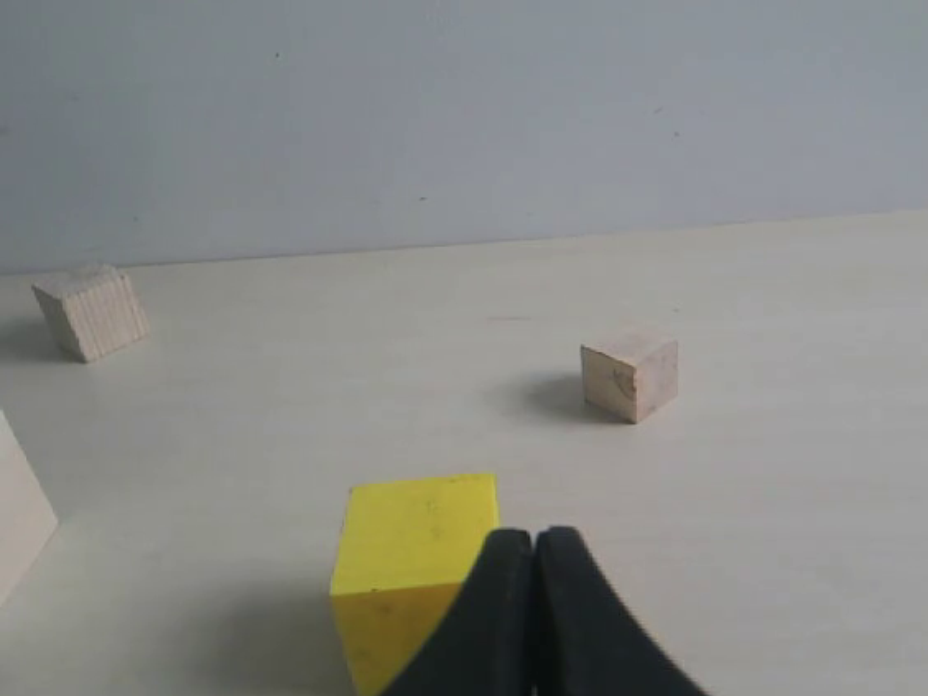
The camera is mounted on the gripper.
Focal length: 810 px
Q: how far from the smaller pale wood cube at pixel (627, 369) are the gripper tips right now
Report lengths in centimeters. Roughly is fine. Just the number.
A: 33
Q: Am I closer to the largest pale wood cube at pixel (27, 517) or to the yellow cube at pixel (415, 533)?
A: yellow cube
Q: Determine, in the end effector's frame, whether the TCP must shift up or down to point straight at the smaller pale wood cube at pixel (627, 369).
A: down
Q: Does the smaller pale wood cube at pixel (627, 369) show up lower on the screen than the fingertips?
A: no
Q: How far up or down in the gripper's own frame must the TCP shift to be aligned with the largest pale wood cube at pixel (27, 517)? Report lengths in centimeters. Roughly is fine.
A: down: 14
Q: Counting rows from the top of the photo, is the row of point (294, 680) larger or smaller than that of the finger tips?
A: larger
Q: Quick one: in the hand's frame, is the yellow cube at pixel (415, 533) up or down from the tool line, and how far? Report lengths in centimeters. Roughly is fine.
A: down: 10
